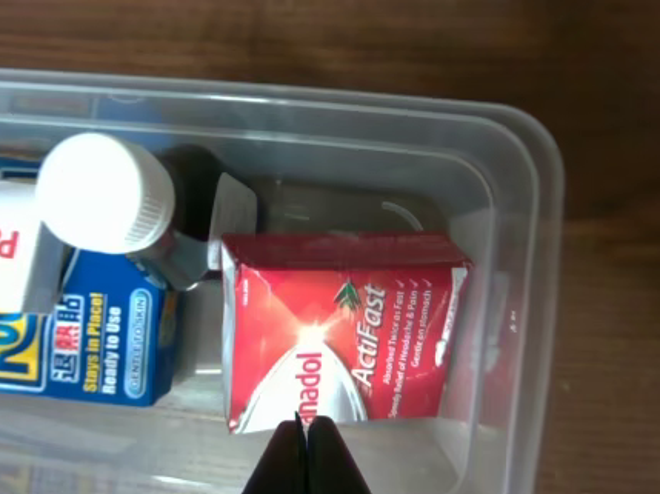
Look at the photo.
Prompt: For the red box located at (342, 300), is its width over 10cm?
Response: no

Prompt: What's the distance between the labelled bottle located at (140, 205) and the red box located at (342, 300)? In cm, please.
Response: 7.2cm

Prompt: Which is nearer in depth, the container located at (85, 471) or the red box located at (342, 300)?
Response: the red box

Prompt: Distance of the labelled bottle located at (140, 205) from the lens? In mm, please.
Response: 125mm

